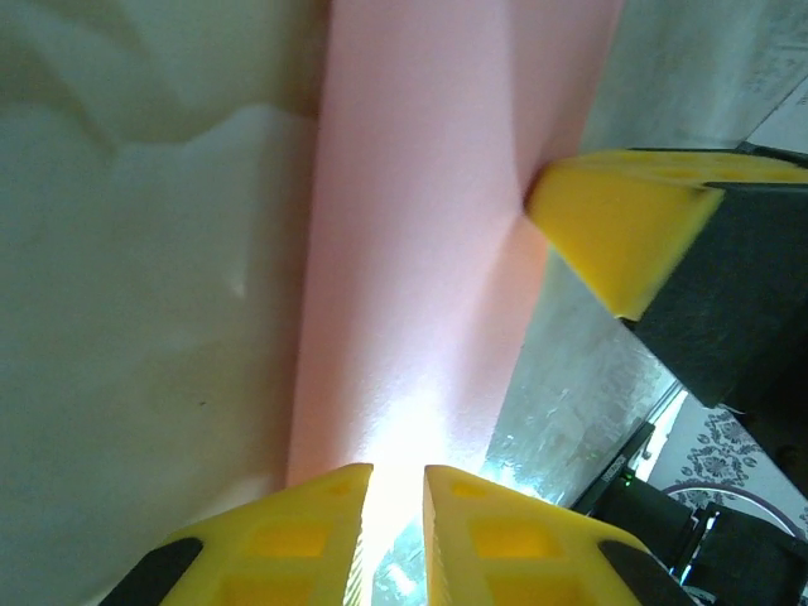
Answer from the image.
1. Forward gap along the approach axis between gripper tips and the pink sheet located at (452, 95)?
0.032 meters
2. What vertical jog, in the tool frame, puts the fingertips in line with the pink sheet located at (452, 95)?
up 0.067 meters
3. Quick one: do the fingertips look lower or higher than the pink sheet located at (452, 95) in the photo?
lower
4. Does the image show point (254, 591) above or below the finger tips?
below
